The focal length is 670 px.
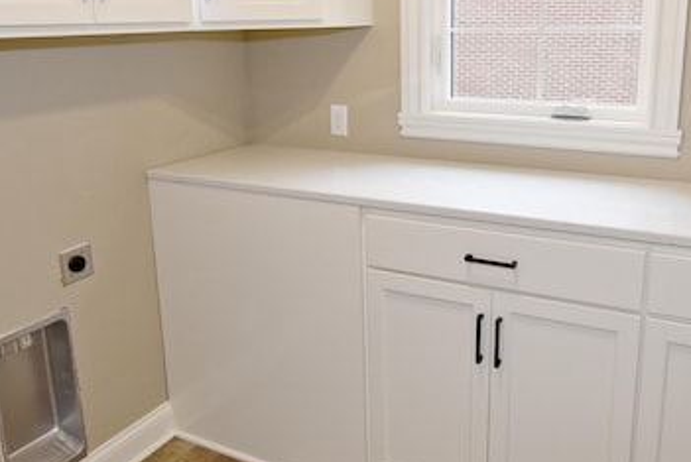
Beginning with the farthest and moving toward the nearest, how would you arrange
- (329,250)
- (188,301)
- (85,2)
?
(188,301), (329,250), (85,2)

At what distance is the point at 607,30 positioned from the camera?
197 cm

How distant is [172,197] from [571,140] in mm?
1299

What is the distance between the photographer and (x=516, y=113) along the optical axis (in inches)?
85.7

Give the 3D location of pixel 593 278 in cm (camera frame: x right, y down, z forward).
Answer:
(60, 11, 159)

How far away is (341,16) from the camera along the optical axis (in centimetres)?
212

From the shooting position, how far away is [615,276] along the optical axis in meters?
1.56

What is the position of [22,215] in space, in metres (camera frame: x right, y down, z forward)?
(-0.89, -0.05, 1.93)

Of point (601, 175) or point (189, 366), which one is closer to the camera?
point (601, 175)

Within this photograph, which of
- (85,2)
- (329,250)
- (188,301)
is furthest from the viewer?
(188,301)

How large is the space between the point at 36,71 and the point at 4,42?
0.12 m

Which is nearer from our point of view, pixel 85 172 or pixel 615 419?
pixel 615 419

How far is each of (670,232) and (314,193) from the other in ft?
3.08

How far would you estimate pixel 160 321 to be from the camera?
2.43m

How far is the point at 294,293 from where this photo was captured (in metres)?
2.06

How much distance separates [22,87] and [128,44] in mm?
379

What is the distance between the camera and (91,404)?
2.24 m

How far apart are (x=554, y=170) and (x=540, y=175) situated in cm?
9

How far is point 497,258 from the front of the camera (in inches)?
66.9

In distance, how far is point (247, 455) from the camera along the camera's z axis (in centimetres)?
238

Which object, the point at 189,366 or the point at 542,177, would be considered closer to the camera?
the point at 542,177

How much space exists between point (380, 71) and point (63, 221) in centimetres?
112

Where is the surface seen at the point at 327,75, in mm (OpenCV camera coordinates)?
(-62, -574, 2423)
